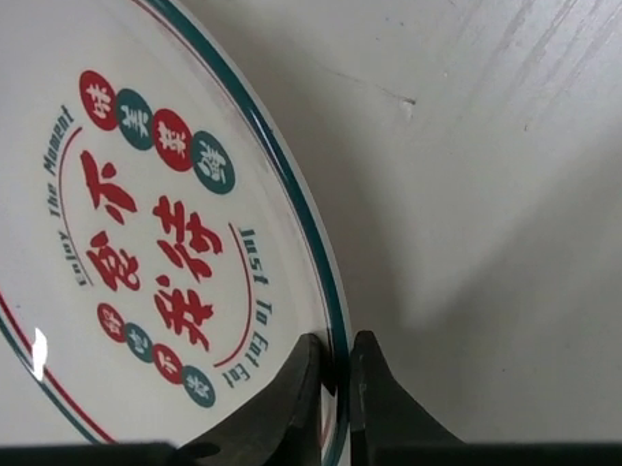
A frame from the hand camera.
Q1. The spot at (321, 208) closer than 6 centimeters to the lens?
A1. No

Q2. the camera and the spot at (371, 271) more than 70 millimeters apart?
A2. Yes

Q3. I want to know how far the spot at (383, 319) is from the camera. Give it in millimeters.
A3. ~146 millimeters

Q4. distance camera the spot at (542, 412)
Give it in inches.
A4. ~5.0 inches

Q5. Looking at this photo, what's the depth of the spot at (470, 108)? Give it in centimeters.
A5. ~11.2 centimeters

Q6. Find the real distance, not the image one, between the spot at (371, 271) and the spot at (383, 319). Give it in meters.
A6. ~0.014 meters

